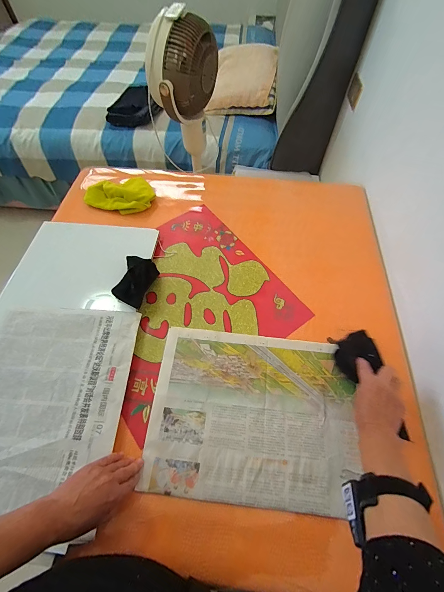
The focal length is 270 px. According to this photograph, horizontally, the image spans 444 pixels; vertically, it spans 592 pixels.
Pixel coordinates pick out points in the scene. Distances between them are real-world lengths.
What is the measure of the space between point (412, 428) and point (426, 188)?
0.657m

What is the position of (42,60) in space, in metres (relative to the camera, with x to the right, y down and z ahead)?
(-1.125, -1.478, 1.676)

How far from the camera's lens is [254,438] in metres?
0.448

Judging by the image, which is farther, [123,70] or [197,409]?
[123,70]

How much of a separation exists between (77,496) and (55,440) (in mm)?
138

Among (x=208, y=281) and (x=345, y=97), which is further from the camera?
(x=345, y=97)

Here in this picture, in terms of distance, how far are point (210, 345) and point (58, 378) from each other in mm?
280

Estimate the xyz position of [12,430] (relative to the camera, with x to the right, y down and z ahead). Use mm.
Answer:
(-343, 221, 437)

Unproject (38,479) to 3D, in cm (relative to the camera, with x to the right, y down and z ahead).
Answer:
(-27.8, 27.9, 40.5)

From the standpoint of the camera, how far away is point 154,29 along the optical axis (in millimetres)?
761

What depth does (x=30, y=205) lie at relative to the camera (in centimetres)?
176.5

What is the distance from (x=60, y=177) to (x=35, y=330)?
130.3 cm

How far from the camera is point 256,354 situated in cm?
52.1

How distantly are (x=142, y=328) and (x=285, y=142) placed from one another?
105.3 centimetres

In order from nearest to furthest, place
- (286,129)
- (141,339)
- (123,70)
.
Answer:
1. (141,339)
2. (286,129)
3. (123,70)

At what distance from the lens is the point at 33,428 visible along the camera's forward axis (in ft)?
1.447

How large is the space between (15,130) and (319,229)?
1572mm

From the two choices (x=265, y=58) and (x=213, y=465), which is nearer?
(x=213, y=465)

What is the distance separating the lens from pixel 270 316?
22.21 inches

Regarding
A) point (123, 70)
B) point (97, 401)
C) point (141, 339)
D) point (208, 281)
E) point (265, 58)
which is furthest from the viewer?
point (123, 70)

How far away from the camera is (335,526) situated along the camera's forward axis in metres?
0.384

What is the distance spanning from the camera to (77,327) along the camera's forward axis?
53.0 cm

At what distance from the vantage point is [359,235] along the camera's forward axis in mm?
664
